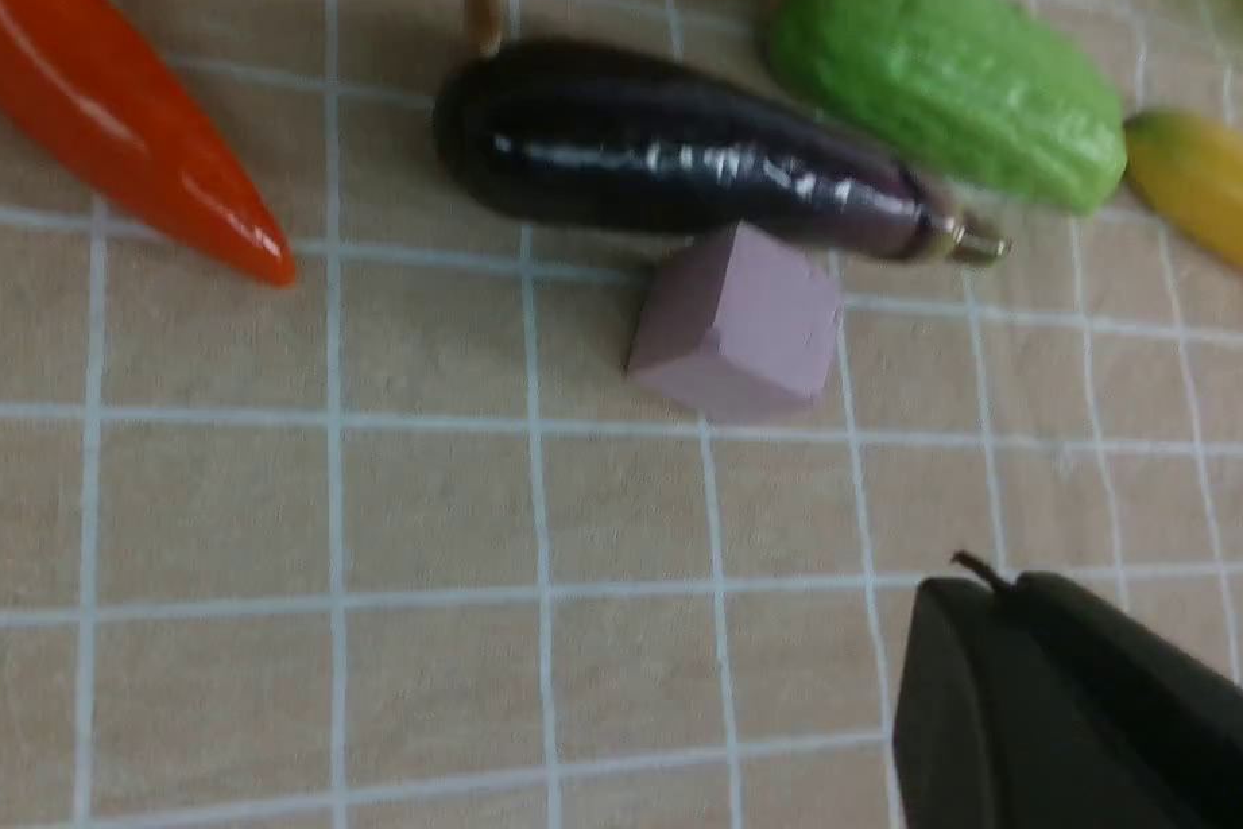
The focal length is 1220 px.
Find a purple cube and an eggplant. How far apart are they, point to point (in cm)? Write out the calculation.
Purple cube: at (739, 324), depth ≈ 27.3 cm
Eggplant: at (688, 161), depth ≈ 27.1 cm
Gap in the image plane ≈ 3.8 cm
Depth gap = 27.3 − 27.1 = 0.2 cm
Total distance = √(gap in the image plane² + depth gap²) = √(3.8² + 0.2²) = 3.8 cm
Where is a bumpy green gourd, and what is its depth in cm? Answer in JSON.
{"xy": [941, 74], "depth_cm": 32.0}
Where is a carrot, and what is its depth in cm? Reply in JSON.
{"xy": [24, 62], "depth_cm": 23.1}
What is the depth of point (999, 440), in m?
0.37
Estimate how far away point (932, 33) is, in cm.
31.7
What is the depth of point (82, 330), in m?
0.25
